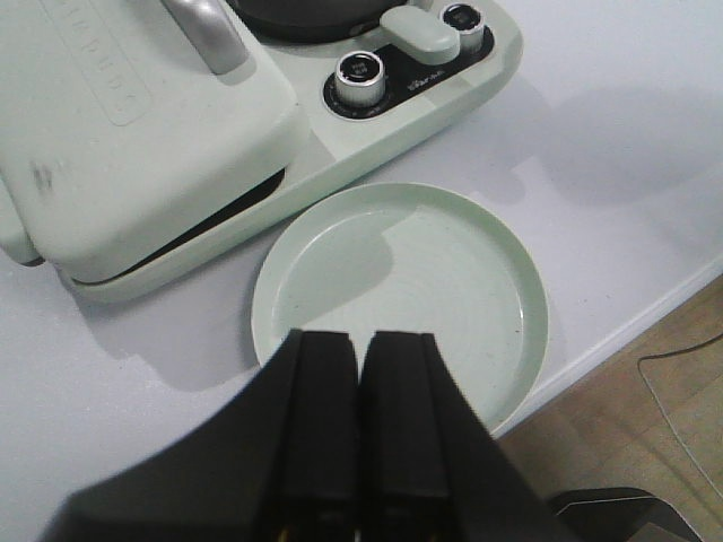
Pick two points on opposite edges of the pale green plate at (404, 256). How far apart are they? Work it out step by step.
Actual size ≈ 18.1 cm
Edge pixels: (270, 252), (547, 333)
Size in the image = √((547 − 270)² + (333 − 252)²) = 289 px
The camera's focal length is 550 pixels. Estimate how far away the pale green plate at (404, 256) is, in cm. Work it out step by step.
Depth = focal length × actual size / size in the image = 550 × 18.1 / 289 = 34.4 cm
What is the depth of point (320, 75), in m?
0.39
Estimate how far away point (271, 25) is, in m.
0.39
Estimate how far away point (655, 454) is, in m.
1.03
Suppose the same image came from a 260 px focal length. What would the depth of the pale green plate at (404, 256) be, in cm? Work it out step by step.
Depth = focal length × actual size / size in the image = 260 × 18.1 / 289 = 16.3 cm
